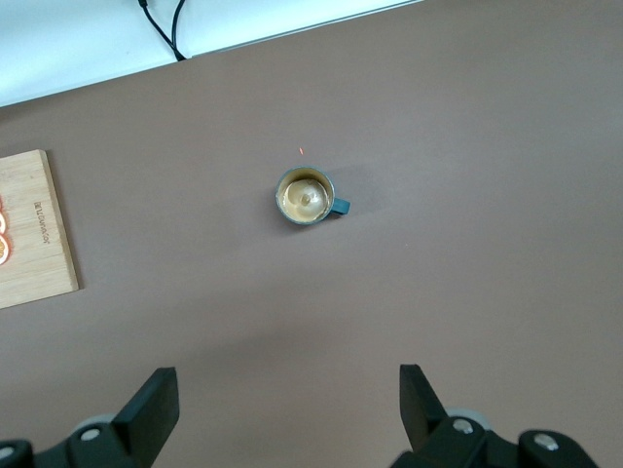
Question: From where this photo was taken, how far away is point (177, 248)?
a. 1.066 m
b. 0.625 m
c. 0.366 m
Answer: b

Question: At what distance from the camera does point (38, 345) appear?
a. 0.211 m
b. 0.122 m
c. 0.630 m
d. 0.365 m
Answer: c

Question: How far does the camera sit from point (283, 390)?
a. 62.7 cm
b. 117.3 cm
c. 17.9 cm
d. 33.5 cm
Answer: a

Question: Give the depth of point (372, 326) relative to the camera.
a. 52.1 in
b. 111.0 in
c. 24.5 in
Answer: c

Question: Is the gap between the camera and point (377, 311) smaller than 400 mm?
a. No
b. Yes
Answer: a

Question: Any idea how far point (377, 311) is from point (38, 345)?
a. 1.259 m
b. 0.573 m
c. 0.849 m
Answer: b

